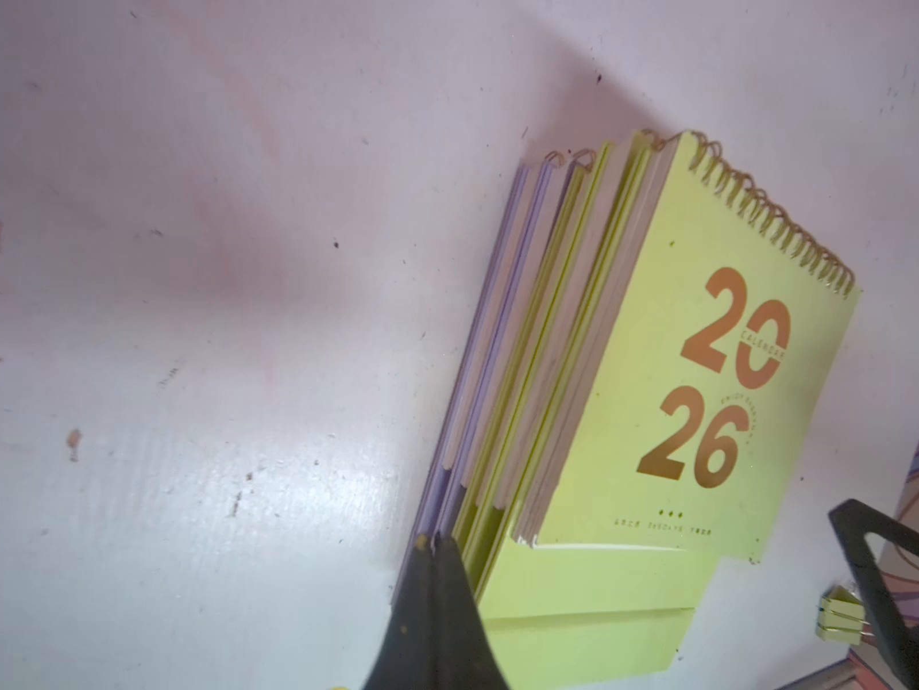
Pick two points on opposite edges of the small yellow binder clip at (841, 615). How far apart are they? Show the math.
Physical size ≈ 5.6 cm
Opposite edges: (837, 641), (847, 588)
Size in the image = √((847 − 837)² + (641 − 588)²) = 54 px
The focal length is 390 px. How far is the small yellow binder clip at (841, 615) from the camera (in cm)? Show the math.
Depth = focal length × physical size / size in the image = 390 × 5.6 / 54 = 40.4 cm
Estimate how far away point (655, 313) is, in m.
0.134
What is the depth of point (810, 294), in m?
0.170
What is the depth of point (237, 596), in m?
0.159
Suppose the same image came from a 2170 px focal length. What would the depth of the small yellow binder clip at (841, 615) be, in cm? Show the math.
Depth = focal length × physical size / size in the image = 2170 × 5.6 / 54 = 225.0 cm
